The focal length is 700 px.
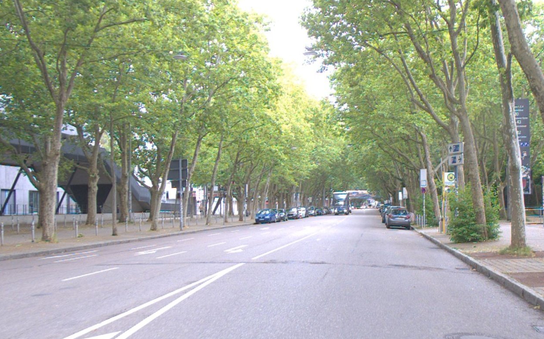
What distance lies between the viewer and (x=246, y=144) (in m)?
64.9

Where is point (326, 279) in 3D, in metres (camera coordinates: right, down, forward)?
(1.11, 2.11, 14.08)

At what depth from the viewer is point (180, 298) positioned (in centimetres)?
1115

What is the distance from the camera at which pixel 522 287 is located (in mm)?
12835

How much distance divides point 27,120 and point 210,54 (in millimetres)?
16043

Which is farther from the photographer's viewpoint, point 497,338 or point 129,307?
point 129,307

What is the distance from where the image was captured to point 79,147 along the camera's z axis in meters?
61.7

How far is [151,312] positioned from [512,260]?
40.3 feet

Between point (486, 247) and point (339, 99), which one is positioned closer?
point (486, 247)

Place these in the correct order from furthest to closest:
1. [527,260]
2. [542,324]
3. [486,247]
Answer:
[486,247] → [527,260] → [542,324]

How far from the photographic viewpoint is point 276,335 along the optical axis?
815 centimetres

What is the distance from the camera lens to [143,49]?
115 feet

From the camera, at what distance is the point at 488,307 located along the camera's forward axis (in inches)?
430

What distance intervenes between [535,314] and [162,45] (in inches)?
964

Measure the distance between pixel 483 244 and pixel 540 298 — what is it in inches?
611

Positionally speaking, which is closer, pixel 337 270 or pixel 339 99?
pixel 337 270

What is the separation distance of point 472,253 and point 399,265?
5091 millimetres

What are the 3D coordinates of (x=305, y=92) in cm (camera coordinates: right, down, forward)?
(382, -827, 7941)

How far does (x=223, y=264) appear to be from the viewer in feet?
59.0

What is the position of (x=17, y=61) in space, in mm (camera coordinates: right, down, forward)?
(-13303, -5406, 37876)

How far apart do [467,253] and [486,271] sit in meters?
4.71

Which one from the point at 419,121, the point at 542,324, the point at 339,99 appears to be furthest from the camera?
the point at 339,99

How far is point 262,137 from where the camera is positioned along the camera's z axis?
6805cm
